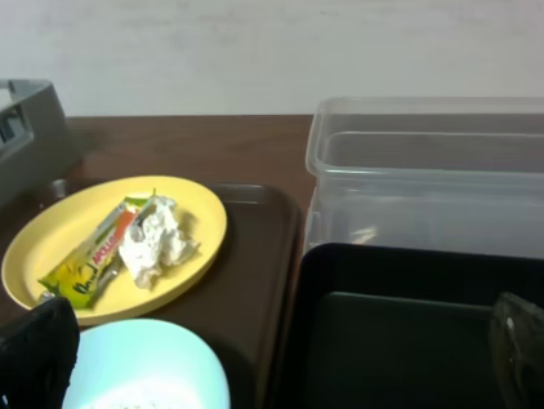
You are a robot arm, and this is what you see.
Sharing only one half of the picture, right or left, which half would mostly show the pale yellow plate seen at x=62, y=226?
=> left
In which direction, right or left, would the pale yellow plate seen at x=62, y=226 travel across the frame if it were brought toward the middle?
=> right
